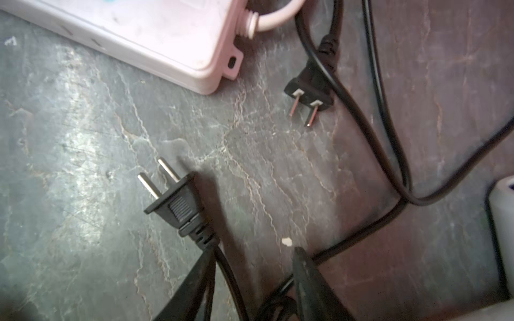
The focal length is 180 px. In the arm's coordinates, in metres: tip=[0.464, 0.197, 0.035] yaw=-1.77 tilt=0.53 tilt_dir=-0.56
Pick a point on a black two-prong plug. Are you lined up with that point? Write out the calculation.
Black two-prong plug: pixel (177, 205)
Going straight down, the gripper lands at: (248, 244)
Error right in the image: about -0.040 m
Error up in the image: about 0.027 m
Image right, in the arm's axes = (cos(yaw), sin(yaw)) = (cos(-1.77), sin(-1.77)) = (-0.198, -0.980)
Image up, in the arm's axes = (-sin(yaw), cos(yaw)) = (0.980, -0.198)
Move = error right * image right + error up * image up = -0.040 * (-0.198, -0.980) + 0.027 * (0.980, -0.198) = (0.034, 0.034) m
Target = tip + move = (0.464, 0.197) + (0.034, 0.034) = (0.498, 0.231) m
Length of the move = sqrt(0.034^2 + 0.034^2) = 0.048 m
Lined up (within 0.02 m)? 0.048 >= 0.02, so no
